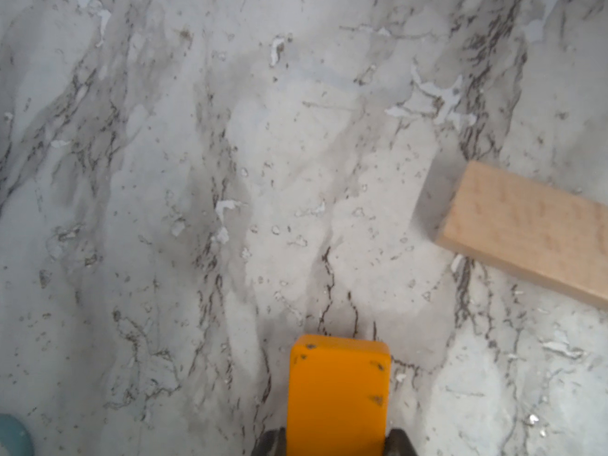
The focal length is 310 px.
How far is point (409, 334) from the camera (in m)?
0.112
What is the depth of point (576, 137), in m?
0.110
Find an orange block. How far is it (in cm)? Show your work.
Position in the image: (340, 369)
Edge pixels: (286, 436), (383, 442)
Size in the image = sqrt((383 - 286)**2 + (442 - 436)**2) = 97 px
True size ~ 2.4 cm
Distance from the camera = focal length * true size / size in the image = 310 * 2.4 / 97 = 7.7 cm
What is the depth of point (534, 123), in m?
0.112
